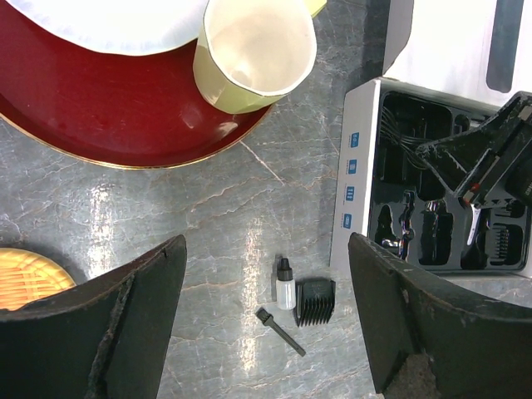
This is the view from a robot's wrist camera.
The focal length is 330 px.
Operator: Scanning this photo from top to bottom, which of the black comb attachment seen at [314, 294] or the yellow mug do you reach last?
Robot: the black comb attachment
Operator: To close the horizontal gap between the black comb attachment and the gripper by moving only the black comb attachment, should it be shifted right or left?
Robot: left
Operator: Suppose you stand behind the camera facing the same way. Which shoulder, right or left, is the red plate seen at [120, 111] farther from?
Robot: right
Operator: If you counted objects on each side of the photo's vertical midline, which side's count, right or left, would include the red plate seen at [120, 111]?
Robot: left
